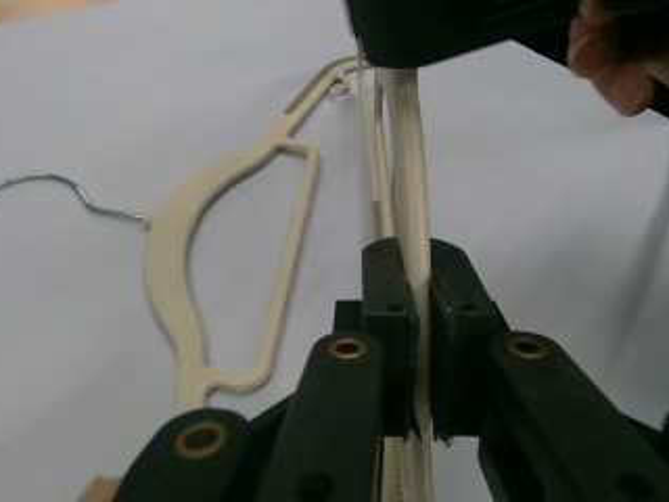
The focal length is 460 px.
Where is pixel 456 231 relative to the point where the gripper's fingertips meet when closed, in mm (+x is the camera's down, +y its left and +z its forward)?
(-19, -52, 138)

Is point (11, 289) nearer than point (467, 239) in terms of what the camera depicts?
Yes

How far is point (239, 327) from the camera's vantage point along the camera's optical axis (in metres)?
0.200

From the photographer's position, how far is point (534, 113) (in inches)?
13.33

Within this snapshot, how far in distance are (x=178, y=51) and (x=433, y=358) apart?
1.050ft

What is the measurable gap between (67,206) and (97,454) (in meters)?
0.124

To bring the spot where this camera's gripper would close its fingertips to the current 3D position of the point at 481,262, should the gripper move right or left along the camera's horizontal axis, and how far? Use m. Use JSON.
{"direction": "right", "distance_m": 0.063}

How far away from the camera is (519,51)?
404mm

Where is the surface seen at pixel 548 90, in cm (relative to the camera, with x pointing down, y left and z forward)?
(-13.3, -17.8, 36.5)

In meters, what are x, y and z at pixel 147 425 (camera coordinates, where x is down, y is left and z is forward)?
(0.064, 0.069, 0.171)

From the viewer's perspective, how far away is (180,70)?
0.313 metres

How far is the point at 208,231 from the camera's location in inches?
9.06

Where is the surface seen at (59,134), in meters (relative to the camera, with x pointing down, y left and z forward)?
(-0.064, 0.152, 0.260)

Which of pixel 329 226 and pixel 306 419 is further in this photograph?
pixel 329 226

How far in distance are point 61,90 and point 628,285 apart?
0.351 m

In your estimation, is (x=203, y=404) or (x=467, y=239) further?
(x=467, y=239)

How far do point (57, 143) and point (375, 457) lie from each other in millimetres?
270

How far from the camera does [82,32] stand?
326 millimetres

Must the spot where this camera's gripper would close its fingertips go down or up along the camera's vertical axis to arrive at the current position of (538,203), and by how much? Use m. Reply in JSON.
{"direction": "up", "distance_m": 0.037}

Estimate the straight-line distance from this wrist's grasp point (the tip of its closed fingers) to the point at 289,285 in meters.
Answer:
0.110

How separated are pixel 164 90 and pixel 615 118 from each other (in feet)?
1.123

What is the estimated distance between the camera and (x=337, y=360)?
0.222 feet

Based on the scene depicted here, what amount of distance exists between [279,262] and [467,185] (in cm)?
13.0

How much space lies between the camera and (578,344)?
0.702 feet

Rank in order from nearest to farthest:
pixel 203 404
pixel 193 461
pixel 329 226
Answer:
pixel 193 461 < pixel 203 404 < pixel 329 226

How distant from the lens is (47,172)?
24.1 cm

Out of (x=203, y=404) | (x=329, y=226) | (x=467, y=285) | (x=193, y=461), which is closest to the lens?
(x=193, y=461)
